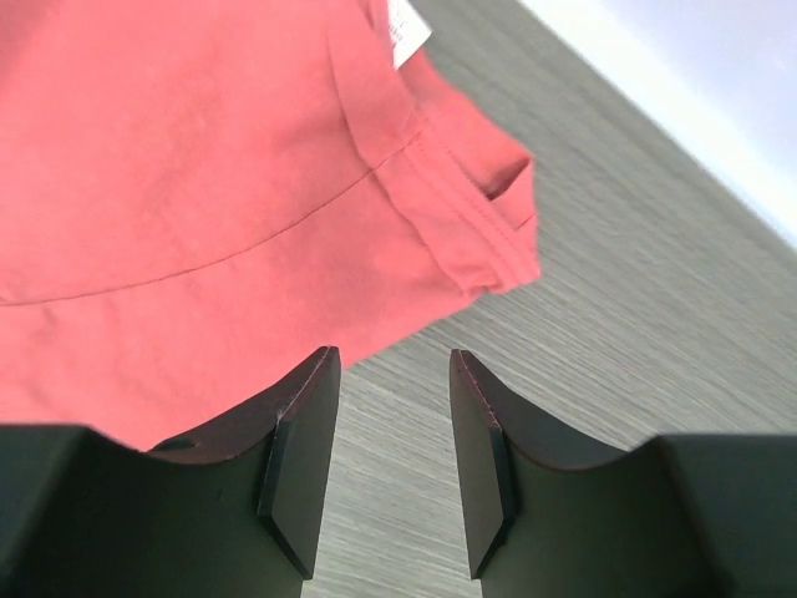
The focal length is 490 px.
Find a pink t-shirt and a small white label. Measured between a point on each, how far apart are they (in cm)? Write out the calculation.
Pink t-shirt: at (237, 193), depth ≈ 21.3 cm
Small white label: at (411, 31), depth ≈ 22.2 cm
Offset in the image plane ≈ 10.8 cm
Depth offset = 22.2 − 21.3 = 0.9 cm
Distance = √(offset in the image plane² + depth offset²) = √(10.8² + 0.9²) = 10.8 cm
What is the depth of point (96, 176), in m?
0.197
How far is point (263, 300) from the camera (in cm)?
22.2
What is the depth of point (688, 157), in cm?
27.8
